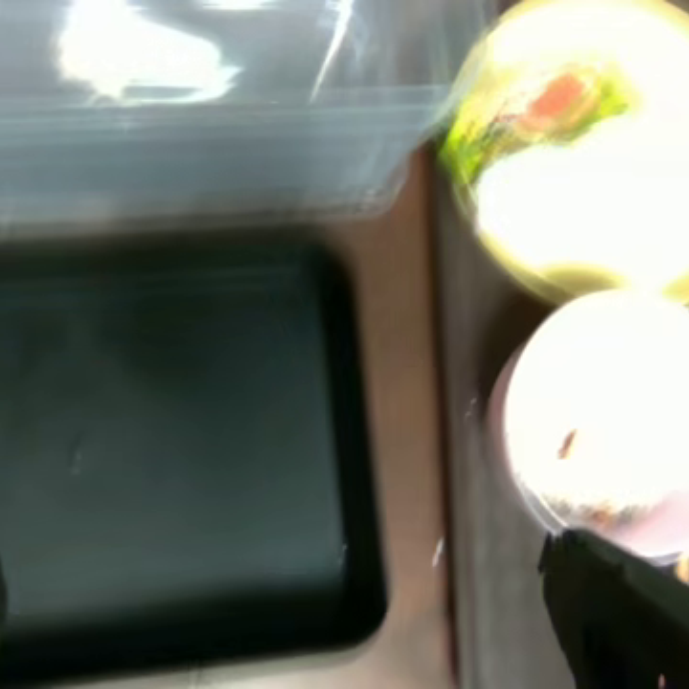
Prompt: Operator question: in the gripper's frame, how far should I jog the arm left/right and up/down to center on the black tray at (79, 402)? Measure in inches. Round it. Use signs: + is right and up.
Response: -4, -3

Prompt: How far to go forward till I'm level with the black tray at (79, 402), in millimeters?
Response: 186

